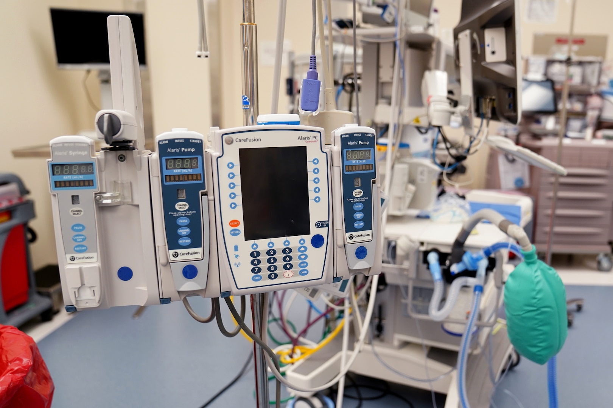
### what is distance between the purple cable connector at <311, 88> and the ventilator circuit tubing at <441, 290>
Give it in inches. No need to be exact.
Somewhere around 24 inches.

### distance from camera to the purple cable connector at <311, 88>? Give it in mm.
Looks like 1141 millimetres.

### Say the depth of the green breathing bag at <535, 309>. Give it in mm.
The green breathing bag at <535, 309> sits about 1320 millimetres away.

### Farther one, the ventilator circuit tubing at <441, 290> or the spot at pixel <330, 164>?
My answer is the ventilator circuit tubing at <441, 290>.

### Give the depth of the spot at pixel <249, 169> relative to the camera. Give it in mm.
Estimated at 1021 millimetres.

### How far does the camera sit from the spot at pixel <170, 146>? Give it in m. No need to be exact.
Somewhere near 0.99 metres.

